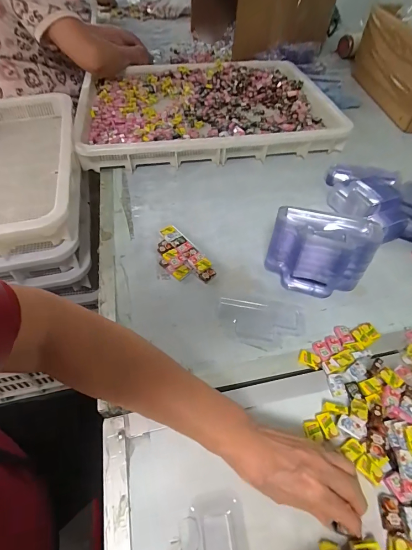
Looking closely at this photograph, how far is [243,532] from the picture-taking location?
0.298 meters

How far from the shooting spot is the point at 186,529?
29.8cm

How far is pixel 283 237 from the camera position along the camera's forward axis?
0.454 meters

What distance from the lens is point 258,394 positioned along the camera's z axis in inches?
14.96

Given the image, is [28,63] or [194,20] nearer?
[28,63]

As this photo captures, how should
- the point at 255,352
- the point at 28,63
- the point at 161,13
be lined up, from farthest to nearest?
the point at 161,13
the point at 28,63
the point at 255,352

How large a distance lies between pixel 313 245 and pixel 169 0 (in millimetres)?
1694

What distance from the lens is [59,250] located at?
0.525 metres

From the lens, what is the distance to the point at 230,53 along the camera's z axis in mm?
1091

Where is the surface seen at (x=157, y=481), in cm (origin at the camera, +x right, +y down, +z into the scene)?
(-5.1, 21.8, 32.4)

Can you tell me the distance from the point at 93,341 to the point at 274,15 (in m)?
1.260

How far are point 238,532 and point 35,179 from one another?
0.662m

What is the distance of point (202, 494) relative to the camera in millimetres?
315

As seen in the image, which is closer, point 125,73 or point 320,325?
point 320,325

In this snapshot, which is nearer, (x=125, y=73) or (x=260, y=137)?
(x=260, y=137)

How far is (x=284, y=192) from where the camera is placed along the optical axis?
2.124ft

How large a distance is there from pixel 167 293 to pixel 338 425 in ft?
0.937

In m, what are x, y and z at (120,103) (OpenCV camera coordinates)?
(-0.222, -0.446, 0.811)

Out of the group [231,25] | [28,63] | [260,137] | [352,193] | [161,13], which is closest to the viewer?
[352,193]

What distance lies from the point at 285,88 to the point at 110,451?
0.974m

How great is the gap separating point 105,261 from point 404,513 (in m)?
0.500

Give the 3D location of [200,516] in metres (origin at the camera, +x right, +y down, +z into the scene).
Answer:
(-0.006, 0.240, 0.304)

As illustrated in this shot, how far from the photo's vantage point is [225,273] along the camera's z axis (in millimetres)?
502
